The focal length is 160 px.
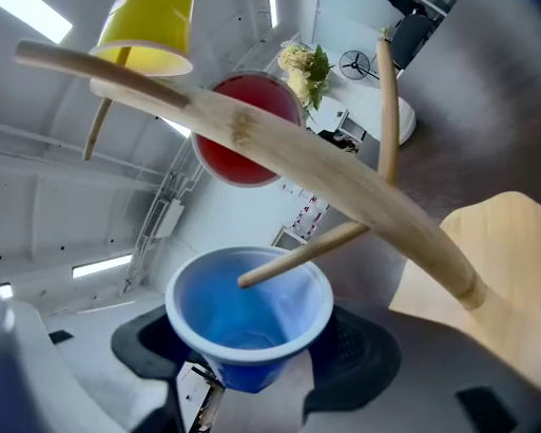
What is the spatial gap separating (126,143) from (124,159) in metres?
0.29

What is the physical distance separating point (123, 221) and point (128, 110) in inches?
81.25

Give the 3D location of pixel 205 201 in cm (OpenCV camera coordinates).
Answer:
(-148.4, -34.8, 342.0)

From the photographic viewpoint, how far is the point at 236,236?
11.082 ft

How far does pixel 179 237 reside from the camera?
11.352 feet

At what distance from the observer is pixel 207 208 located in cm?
341.8

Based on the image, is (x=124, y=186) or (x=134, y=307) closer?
(x=124, y=186)

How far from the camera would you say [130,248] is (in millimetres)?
2648

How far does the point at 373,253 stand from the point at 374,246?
0.53 inches

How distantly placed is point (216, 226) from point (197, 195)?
0.86 m

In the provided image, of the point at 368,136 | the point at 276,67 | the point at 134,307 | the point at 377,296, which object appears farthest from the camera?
the point at 276,67

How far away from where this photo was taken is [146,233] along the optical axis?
8.590ft

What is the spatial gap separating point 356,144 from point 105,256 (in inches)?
194.14

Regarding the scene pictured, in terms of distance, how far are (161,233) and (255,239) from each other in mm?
2058

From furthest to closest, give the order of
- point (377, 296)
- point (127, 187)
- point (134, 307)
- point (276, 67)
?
1. point (276, 67)
2. point (134, 307)
3. point (127, 187)
4. point (377, 296)

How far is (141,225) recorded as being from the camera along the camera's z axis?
294.0 cm

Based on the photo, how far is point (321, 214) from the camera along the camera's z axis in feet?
9.45

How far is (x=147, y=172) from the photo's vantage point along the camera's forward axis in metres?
2.50

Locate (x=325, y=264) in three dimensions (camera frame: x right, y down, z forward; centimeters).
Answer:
(12.9, 11.1, 35.9)

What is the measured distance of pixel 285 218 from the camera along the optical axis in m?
3.32

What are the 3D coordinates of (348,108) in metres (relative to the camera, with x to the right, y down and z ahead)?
(0.162, -0.216, 0.273)

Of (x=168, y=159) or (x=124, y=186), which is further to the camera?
(x=168, y=159)
